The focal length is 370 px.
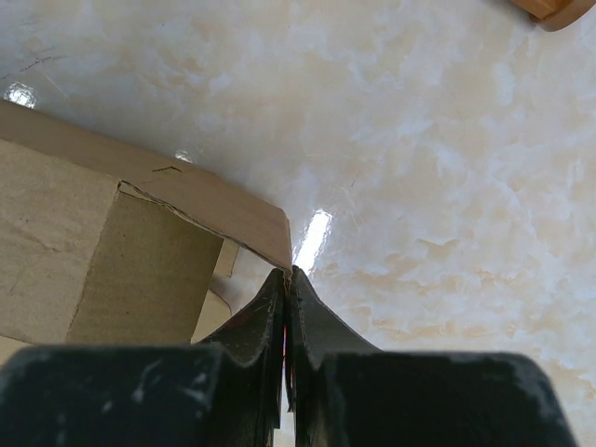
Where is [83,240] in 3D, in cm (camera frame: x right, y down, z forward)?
(-6.1, 0.4, 10.2)

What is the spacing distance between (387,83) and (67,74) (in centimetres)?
17.2

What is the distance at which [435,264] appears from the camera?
235 millimetres

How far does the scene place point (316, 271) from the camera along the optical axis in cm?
22.3

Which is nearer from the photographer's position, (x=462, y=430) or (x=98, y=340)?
(x=462, y=430)

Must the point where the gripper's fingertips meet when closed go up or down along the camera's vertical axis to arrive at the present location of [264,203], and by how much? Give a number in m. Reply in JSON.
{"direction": "up", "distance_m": 0.033}

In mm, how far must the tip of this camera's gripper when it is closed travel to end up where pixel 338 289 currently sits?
85

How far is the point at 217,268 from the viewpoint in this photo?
0.699 ft

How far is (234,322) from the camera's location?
0.090 metres

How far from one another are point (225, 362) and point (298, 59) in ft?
0.651

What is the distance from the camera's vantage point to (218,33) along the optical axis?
19.3 cm

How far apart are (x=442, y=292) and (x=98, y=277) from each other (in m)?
0.205

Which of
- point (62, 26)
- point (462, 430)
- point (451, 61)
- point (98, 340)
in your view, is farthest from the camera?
point (451, 61)

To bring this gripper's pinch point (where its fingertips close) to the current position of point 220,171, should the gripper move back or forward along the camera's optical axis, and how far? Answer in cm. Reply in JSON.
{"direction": "forward", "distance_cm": 5.6}

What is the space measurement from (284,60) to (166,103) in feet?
0.224

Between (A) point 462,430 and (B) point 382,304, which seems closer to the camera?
(A) point 462,430

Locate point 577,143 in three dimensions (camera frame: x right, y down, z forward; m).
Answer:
(0.184, -0.054, 0.237)

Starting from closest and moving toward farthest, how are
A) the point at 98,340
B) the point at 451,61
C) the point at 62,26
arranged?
the point at 98,340, the point at 62,26, the point at 451,61

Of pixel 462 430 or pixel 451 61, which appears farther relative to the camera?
pixel 451 61

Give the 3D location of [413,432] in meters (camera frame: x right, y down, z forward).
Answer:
(0.009, 0.017, 0.029)

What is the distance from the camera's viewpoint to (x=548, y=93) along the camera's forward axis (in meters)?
0.228

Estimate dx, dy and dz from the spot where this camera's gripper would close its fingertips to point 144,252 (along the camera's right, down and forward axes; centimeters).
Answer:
(-4.7, -1.2, -2.9)

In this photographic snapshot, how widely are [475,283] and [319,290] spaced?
0.348 ft

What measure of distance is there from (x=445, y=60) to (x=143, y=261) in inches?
7.86

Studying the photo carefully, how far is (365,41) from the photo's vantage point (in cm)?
20.5

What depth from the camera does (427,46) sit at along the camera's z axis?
0.211 m

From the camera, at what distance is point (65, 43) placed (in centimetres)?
18.3
